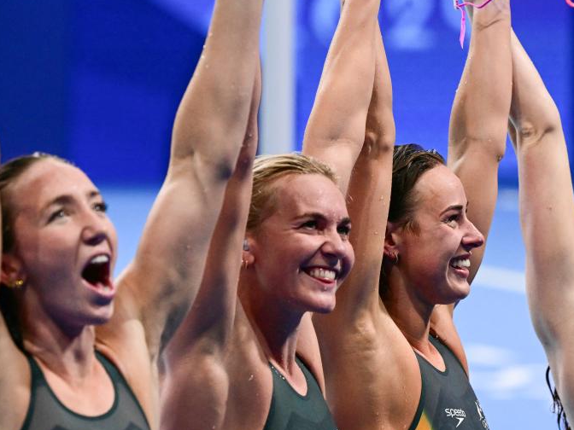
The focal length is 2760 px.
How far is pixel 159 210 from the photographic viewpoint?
15.4 ft

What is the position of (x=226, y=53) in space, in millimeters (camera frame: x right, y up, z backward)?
(-105, 281, -4791)

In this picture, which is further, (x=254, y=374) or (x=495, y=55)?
(x=495, y=55)

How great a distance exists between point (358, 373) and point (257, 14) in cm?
95

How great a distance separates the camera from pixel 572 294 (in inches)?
232

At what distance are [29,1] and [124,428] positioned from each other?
18.9 metres

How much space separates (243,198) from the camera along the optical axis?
4.93 metres

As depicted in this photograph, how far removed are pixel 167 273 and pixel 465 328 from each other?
12943 millimetres

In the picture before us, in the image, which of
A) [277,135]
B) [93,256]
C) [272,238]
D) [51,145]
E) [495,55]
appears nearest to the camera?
[93,256]

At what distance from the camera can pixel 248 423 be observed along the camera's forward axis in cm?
492

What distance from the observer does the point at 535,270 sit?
19.4 ft

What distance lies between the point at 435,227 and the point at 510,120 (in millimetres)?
807

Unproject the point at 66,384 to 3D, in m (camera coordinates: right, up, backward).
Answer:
(-0.34, -0.26, -4.30)

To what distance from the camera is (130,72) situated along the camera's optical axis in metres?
23.9

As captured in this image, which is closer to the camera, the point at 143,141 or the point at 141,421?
the point at 141,421

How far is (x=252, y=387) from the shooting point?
16.2 feet

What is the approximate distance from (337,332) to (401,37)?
60.6 feet

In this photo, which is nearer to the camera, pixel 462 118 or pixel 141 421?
pixel 141 421

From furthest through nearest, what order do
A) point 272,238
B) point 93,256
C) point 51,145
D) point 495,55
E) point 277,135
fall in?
point 51,145 → point 277,135 → point 495,55 → point 272,238 → point 93,256

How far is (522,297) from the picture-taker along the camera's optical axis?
19956 mm

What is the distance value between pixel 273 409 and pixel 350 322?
2.07ft

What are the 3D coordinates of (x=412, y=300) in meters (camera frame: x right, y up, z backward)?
(0.26, -0.18, -5.80)

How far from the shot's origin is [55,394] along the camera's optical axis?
4231 mm
